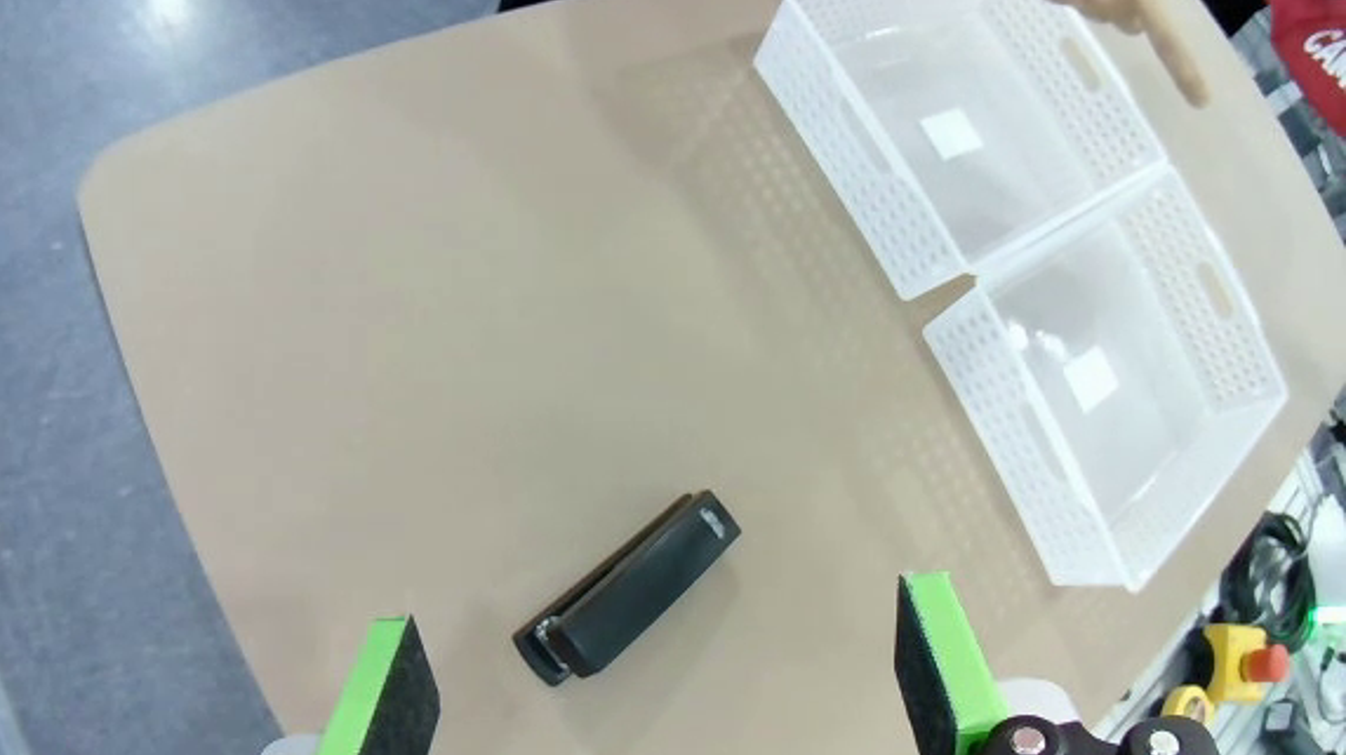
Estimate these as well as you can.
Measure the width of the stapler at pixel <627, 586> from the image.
Approx. 3.5 cm.

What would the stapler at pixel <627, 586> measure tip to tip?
Approx. 12.1 cm.

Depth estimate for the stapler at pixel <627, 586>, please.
Approx. 37.8 cm.

